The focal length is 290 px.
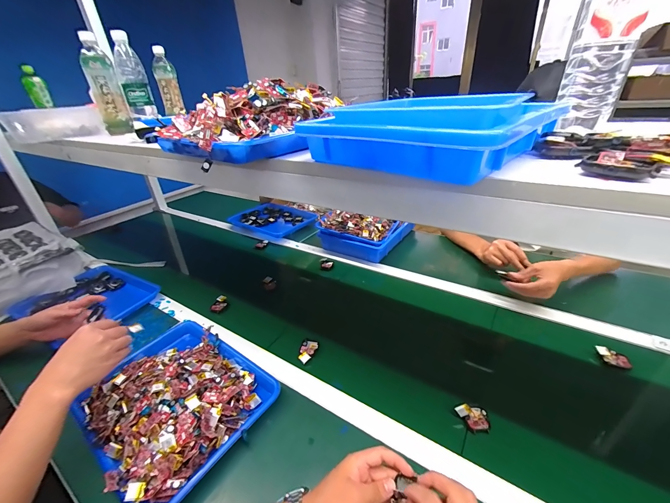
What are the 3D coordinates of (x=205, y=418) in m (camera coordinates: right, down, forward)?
(-0.207, 0.266, 0.462)

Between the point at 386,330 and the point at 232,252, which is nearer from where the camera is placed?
the point at 386,330

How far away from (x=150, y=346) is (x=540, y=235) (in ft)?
2.387

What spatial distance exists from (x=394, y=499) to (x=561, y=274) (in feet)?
1.899

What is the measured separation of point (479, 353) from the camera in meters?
1.059

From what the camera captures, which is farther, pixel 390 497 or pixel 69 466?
pixel 69 466

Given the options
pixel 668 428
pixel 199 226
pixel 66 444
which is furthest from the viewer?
pixel 199 226

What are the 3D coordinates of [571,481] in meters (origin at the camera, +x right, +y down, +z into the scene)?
(0.346, 0.337, 0.425)

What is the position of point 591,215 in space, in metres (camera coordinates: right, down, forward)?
(0.205, -0.029, 0.231)

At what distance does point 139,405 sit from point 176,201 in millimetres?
1371

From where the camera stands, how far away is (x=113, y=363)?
459 mm

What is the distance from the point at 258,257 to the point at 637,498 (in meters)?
1.571

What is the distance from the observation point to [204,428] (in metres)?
0.456

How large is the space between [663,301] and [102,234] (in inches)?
73.19

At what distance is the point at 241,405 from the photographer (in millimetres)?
500

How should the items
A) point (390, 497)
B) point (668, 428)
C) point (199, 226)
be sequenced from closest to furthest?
point (390, 497) < point (668, 428) < point (199, 226)

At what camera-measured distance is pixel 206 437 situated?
452 millimetres

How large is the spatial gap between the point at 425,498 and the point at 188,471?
334 millimetres

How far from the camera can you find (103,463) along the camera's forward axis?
1.412 ft

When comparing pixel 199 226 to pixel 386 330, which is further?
pixel 199 226

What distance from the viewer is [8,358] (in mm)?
641

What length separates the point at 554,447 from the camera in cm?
45.3

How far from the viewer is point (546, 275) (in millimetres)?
659
